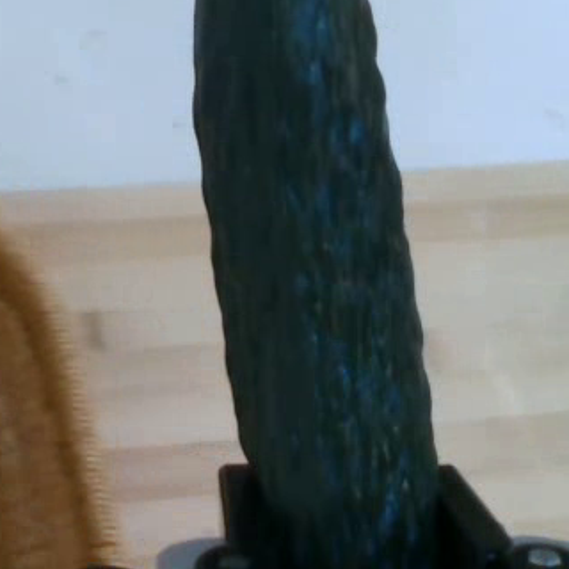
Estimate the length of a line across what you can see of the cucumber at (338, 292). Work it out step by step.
Real size ~ 2.8 cm
Opposite edges: (221, 309), (413, 282)
Size in pixels = sqrt((413 - 221)**2 + (309 - 282)**2) = 194 px
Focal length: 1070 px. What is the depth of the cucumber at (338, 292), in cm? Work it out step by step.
Distance = focal length * real size / size in pixels = 1070 * 2.8 / 194 = 15.4 cm
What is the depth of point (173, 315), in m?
0.49
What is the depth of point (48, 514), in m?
0.40
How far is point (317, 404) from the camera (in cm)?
15.2
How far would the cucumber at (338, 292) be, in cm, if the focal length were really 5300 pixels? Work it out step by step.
Distance = focal length * real size / size in pixels = 5300 * 2.8 / 194 = 76.5 cm
